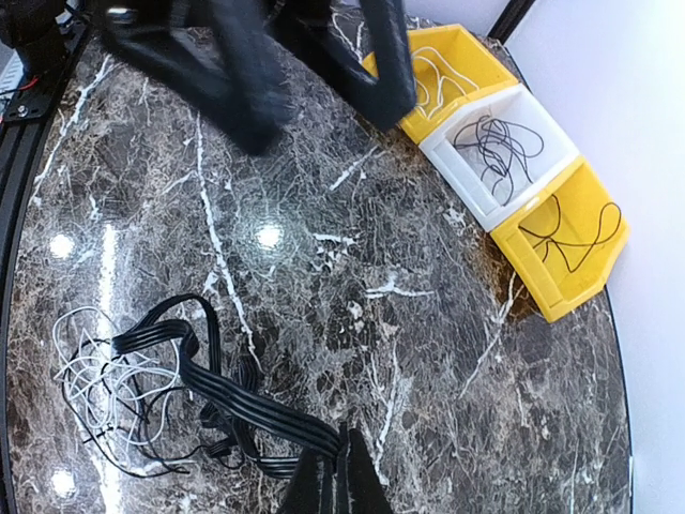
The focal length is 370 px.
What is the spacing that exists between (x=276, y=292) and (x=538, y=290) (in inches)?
10.47

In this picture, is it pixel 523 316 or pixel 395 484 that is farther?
pixel 523 316

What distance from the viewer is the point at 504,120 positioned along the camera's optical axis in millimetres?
431

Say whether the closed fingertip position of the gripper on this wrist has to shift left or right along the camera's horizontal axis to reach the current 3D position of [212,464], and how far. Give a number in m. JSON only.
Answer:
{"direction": "left", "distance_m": 0.097}

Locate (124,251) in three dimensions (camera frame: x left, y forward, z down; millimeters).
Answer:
(187, 295, -6)

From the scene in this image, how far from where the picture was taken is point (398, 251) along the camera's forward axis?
0.358 m

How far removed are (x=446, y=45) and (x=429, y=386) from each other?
1.386 feet

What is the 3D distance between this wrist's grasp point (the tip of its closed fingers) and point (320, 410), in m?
0.209

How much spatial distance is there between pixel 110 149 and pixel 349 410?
0.347 metres

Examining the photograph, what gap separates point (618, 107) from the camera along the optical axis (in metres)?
0.394

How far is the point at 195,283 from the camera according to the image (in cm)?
30.1

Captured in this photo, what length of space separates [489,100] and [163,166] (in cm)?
36.0

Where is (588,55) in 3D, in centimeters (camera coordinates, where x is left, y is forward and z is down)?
(-41.0, 42.7, -32.4)

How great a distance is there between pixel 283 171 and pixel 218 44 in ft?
0.970

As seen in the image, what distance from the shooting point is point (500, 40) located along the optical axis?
0.611 m

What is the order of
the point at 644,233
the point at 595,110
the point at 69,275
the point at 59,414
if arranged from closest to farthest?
1. the point at 59,414
2. the point at 69,275
3. the point at 644,233
4. the point at 595,110

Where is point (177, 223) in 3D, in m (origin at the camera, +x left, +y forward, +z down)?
(0.143, 0.316, -0.032)

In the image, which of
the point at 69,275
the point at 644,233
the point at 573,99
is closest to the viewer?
the point at 69,275

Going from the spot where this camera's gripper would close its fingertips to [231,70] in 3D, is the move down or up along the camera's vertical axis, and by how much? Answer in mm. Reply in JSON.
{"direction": "up", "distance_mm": 92}

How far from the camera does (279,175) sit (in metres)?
0.358

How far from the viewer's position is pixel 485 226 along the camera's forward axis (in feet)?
1.179

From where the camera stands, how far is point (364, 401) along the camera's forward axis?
11.79 inches

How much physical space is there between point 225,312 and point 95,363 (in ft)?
0.408

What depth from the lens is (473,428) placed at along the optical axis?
1.018 feet

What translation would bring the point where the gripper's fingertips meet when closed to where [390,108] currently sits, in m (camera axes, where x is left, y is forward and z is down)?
(-0.018, 0.013, -0.098)

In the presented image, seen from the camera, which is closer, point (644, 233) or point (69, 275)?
point (69, 275)
